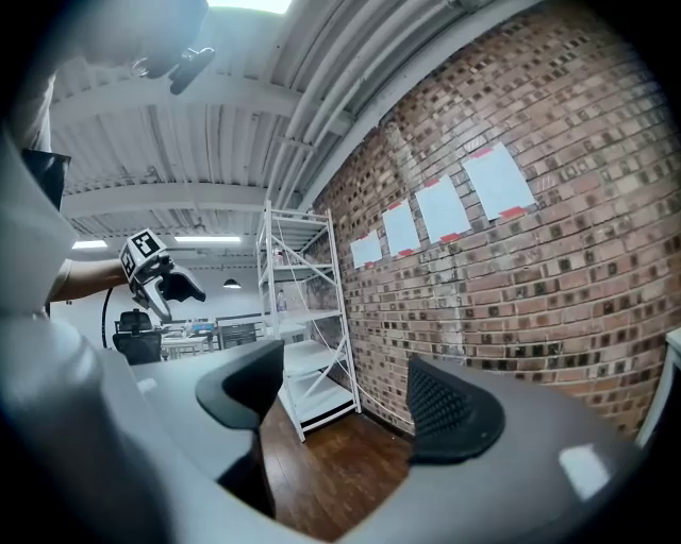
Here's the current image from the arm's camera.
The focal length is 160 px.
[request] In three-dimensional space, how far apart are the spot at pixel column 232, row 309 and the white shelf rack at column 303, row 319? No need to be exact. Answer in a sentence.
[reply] The white shelf rack at column 303, row 319 lies at a distance from the spot at pixel column 232, row 309 of about 189 inches.
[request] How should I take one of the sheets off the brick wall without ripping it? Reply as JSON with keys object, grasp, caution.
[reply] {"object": "white sheet taped to brick wall", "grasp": "peel the red tape loose first, then pinch the sheet lightly by an edge", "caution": "pull slowly, paper tears easily, and avoid scraping the fingers on the brick"}
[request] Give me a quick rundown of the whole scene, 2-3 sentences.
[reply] It's an indoor workspace with a brick wall on the right, a white metal shelving unit near the middle and a dark wood floor. Sheets of paper are taped in a row on the bricks, and an office chair and tables sit further back. On the left, a person's arm is visible with a hand-worn or hand-held device carrying black and white markers.
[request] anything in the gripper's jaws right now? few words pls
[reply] No, the jaws are open and empty.
